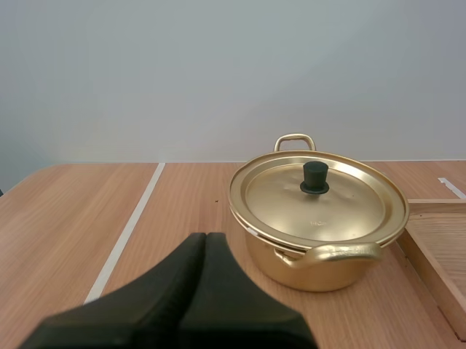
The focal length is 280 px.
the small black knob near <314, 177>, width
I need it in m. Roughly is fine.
0.02 metres.

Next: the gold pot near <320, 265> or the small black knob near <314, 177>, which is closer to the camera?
The gold pot.

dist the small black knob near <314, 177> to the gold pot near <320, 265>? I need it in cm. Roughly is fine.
8 centimetres.

